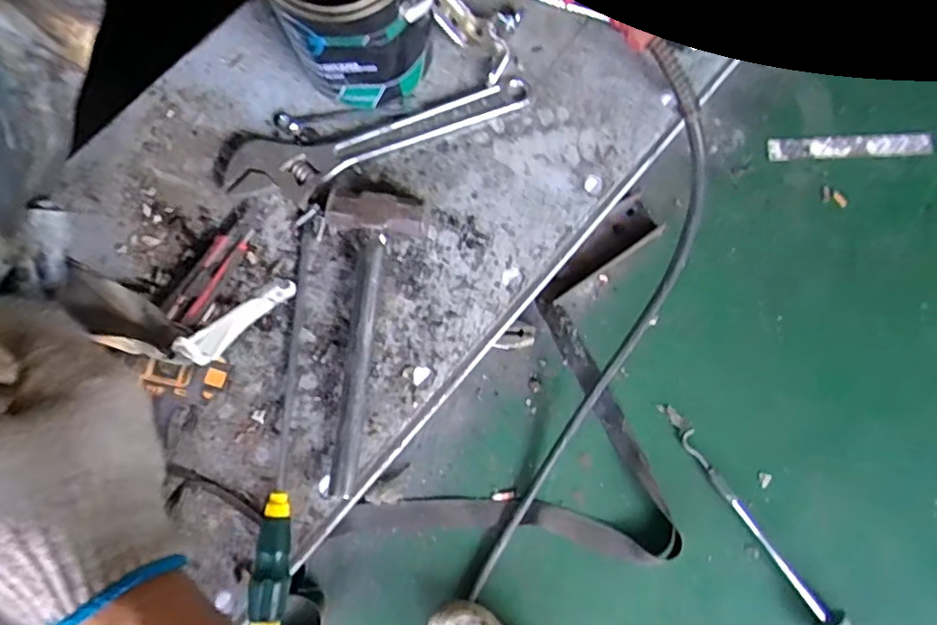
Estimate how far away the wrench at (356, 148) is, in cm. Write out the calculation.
Edge pixels: (220, 175), (530, 103)
Real span parallel to the image plane: about 36.0 cm
Span in the image = sqrt((530 - 220)^2 + (175 - 103)^2) = 318 px
Focal length: about 590 px
Distance = focal length * real span / span in the image = 590 * 36.0 / 318 = 66.8 cm
